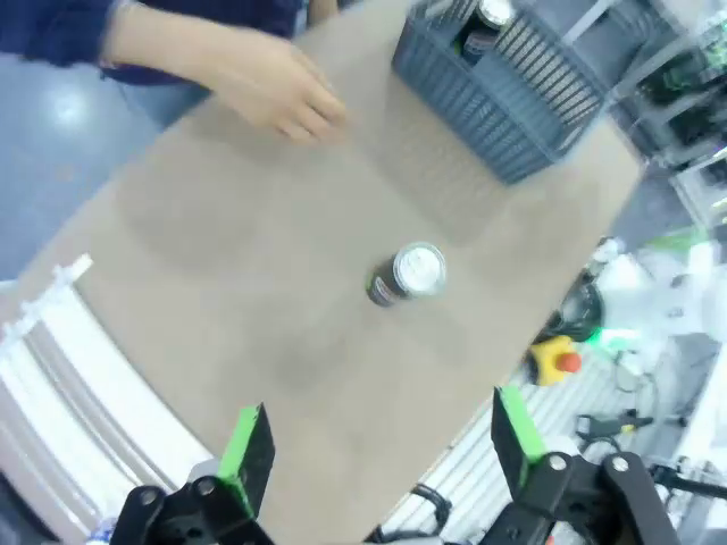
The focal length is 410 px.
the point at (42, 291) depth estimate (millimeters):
427
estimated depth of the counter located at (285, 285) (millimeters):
515
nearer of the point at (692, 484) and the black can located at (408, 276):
black can located at (408, 276)
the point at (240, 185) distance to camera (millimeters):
515
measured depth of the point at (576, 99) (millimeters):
600
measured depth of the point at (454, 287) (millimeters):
572
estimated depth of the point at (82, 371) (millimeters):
429
